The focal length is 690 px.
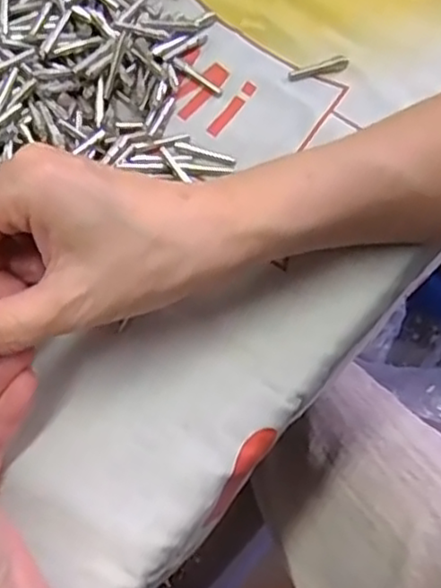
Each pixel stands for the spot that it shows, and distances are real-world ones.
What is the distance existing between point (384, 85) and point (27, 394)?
0.225m

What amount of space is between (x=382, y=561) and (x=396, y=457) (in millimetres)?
76

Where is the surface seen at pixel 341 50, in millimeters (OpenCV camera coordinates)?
(56, -117, 355)

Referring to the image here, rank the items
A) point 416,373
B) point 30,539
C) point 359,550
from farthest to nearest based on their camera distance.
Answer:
point 416,373 → point 359,550 → point 30,539

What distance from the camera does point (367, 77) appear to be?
35.1cm

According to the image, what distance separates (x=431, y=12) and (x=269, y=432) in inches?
9.00

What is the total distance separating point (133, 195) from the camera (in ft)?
0.785

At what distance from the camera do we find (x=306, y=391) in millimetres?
298

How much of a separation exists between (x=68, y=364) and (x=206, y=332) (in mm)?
61

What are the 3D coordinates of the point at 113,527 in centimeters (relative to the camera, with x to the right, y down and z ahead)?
(-4.3, 9.3, 26.4)

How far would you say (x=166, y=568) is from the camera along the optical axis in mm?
269

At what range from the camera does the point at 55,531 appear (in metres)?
0.261

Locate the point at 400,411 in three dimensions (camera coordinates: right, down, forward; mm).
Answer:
(139, 95, 559)

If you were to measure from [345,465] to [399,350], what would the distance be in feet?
1.832

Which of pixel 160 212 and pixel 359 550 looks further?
pixel 359 550

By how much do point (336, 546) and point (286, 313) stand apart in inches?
10.80

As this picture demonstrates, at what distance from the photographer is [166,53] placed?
0.343m

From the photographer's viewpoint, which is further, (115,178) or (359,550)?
(359,550)

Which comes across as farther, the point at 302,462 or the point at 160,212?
the point at 302,462

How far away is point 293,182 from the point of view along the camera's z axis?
0.260 m

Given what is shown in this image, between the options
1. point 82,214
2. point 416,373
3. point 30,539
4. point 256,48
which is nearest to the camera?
point 82,214

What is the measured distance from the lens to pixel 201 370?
0.952 feet

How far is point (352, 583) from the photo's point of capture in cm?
49.0
